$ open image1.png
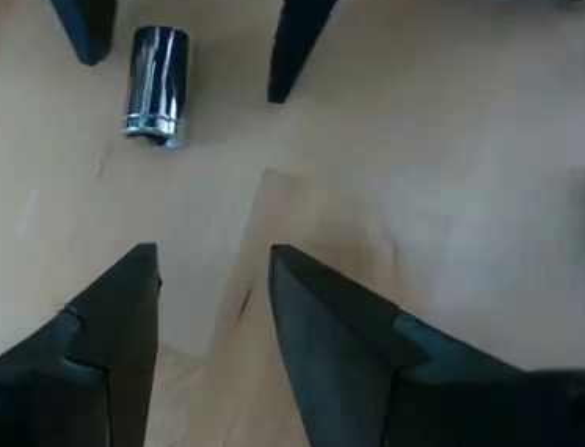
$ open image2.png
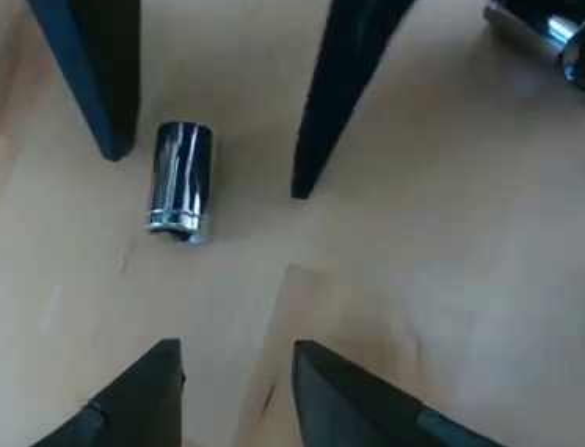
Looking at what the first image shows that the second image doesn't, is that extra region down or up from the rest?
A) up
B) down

B

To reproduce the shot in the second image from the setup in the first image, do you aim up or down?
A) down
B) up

B

